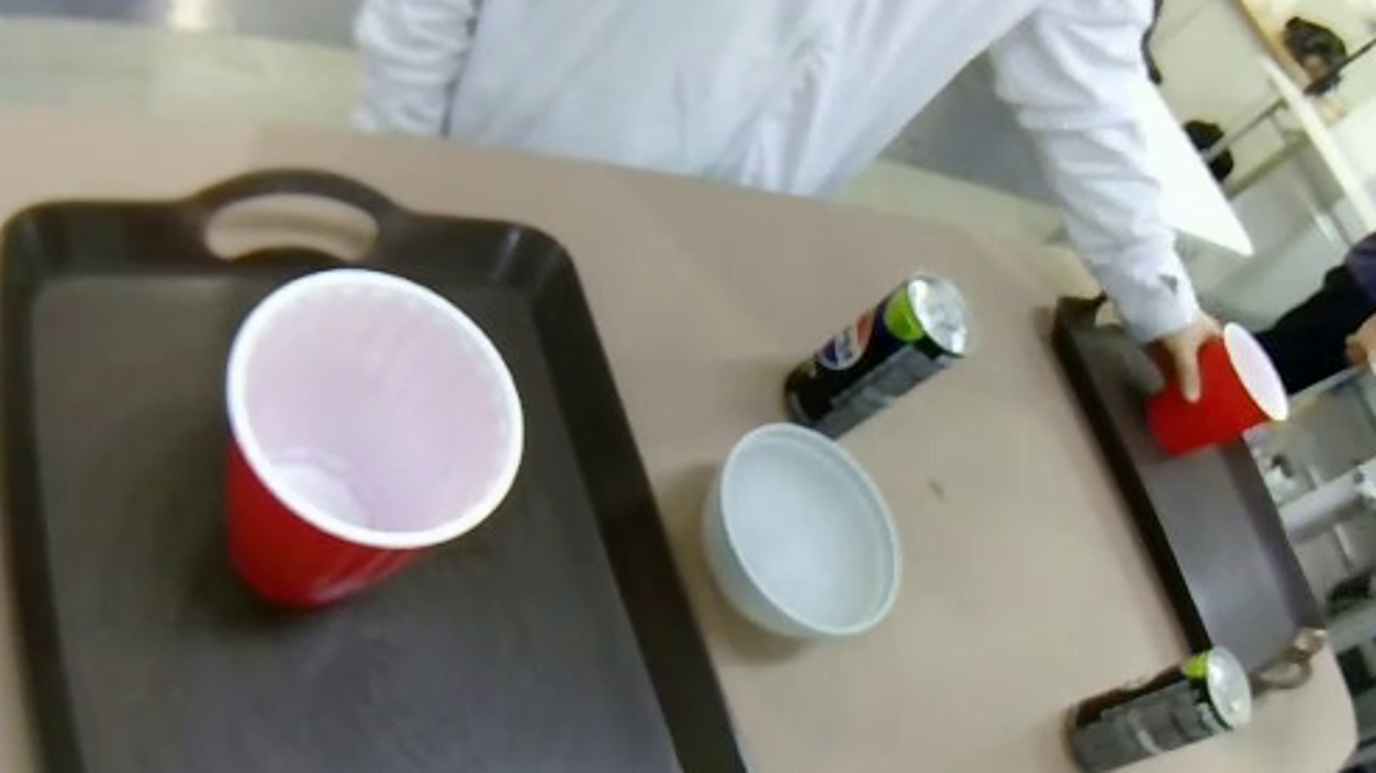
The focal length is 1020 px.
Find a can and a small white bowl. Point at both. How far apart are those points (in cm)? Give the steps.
Can: at (912, 337), depth ≈ 52.9 cm
Small white bowl: at (800, 527), depth ≈ 54.8 cm
Difference in the image plane ≈ 11.7 cm
Depth difference = 54.8 - 52.9 = 1.9 cm
Total distance = sqrt(difference in the image plane^2 + depth difference^2) = sqrt(11.7^2 + 1.9^2) = 11.9 cm
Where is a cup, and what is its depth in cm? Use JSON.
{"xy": [376, 407], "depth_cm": 36.9}
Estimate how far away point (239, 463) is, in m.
0.282
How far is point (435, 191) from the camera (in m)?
0.507
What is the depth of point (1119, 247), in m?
0.803
